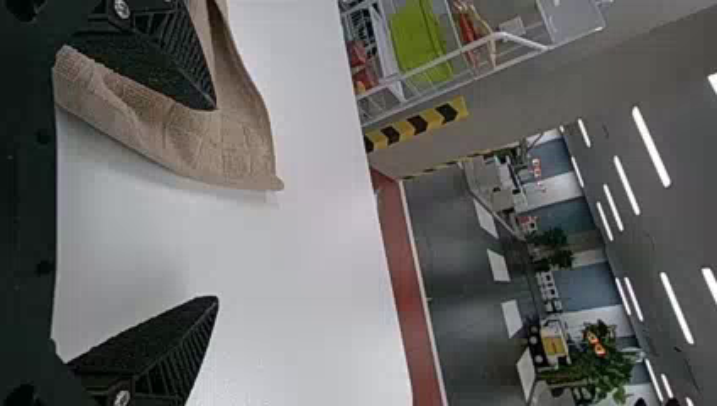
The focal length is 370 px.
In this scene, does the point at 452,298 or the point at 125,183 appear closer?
the point at 125,183

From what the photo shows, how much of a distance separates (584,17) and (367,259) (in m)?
1.600

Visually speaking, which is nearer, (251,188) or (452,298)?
(251,188)

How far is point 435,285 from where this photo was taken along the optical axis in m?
3.332

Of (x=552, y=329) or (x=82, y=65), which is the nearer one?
(x=82, y=65)

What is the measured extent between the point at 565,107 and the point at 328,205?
238.5 centimetres

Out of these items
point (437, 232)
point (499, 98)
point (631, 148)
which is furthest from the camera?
point (631, 148)

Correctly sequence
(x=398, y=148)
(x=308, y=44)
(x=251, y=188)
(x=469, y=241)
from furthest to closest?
(x=469, y=241)
(x=398, y=148)
(x=308, y=44)
(x=251, y=188)

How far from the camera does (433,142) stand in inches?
99.71

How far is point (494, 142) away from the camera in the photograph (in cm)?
267.3

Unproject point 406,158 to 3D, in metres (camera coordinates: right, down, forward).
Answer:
(0.312, -0.317, 2.692)

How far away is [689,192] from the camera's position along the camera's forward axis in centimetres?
464.5

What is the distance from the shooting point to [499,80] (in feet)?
6.781

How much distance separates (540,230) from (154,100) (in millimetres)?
14313

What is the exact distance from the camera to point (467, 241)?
5.231 meters

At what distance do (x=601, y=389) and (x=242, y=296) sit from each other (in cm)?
907.8

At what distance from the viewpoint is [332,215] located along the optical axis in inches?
17.07

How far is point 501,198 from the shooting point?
817.9 centimetres

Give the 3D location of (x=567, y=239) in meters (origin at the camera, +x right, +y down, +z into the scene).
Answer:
(7.093, 1.323, 12.742)

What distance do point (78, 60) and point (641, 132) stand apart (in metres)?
6.905

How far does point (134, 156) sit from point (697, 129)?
531.8cm

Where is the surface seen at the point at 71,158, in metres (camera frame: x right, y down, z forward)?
(-0.162, -0.024, 0.202)

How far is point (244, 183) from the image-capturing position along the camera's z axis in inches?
11.76
